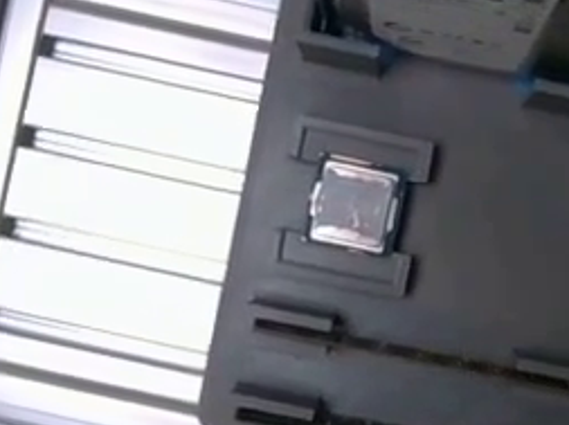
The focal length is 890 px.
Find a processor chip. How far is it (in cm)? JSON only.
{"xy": [354, 201], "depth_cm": 35.6}
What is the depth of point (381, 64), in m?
0.350
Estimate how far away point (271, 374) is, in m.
0.366
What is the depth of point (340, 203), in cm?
35.6
